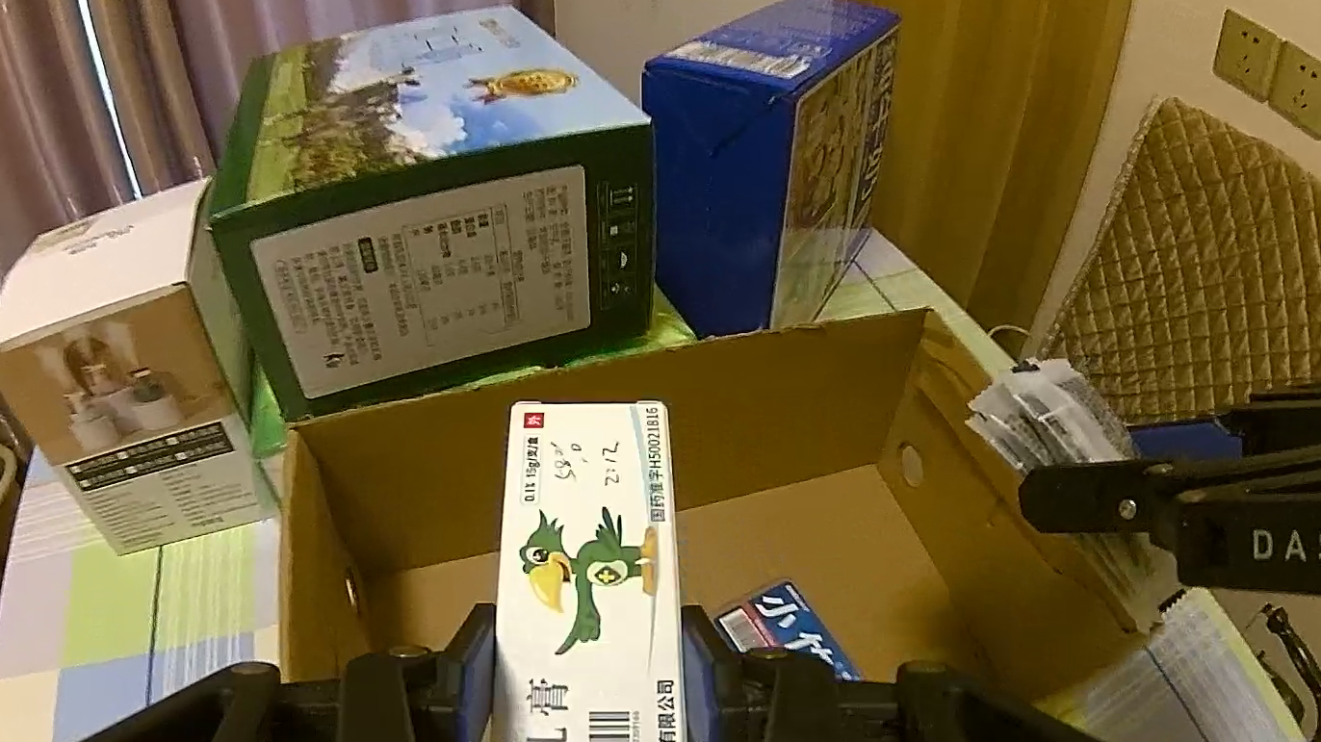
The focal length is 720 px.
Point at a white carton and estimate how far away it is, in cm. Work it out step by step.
Location: (586, 688)
Opposite edges: (497, 609), (678, 609)
Size in the image = 678 - 497 = 181 px
Actual size: about 3.7 cm
Depth = focal length * actual size / size in the image = 720 * 3.7 / 181 = 14.7 cm
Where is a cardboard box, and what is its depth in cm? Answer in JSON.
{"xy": [430, 206], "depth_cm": 29.4}
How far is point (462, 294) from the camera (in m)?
0.331
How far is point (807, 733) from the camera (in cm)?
7.9
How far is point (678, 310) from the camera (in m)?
0.467
